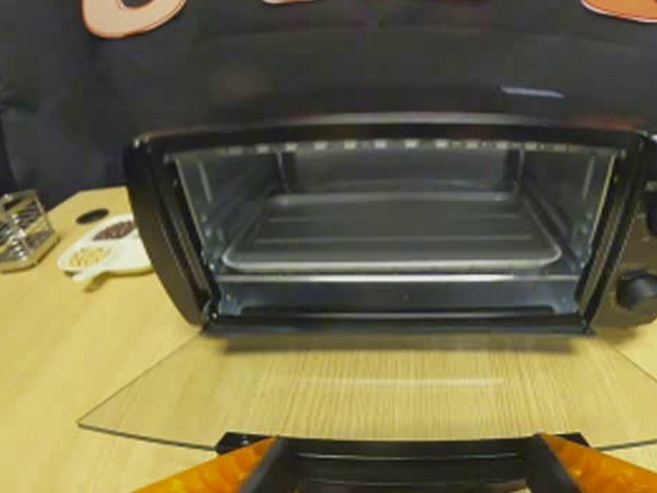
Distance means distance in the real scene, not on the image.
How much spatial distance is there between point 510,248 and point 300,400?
0.195m

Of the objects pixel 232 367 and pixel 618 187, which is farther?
pixel 232 367

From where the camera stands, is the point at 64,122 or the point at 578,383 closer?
the point at 578,383

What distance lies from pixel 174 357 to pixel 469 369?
0.752 ft

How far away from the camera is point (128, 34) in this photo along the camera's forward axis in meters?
0.933

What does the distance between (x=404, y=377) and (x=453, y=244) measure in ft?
0.394

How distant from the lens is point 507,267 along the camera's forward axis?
30.4 centimetres

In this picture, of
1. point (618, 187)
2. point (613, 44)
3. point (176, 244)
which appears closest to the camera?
point (618, 187)

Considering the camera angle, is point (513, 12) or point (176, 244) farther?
point (513, 12)

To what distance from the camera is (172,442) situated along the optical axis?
0.260 metres

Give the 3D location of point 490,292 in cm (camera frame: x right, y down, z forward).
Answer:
(11.3, 3.6, 31.0)

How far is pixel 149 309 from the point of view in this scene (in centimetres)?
42.9

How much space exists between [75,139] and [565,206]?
4.047ft

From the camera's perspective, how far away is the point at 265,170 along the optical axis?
47.6 cm

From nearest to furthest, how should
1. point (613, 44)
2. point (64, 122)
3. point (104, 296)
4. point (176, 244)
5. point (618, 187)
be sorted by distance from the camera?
point (618, 187) → point (176, 244) → point (104, 296) → point (613, 44) → point (64, 122)

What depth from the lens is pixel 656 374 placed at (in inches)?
10.22

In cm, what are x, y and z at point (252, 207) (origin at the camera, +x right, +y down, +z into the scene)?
(-7.2, -4.3, 43.3)

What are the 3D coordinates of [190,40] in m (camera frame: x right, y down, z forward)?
(-0.328, -0.528, 0.915)

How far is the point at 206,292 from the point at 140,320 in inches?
4.35

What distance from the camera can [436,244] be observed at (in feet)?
1.127

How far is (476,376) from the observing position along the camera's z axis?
29.2 cm

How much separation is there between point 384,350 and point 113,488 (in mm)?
222

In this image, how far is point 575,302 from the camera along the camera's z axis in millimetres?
296
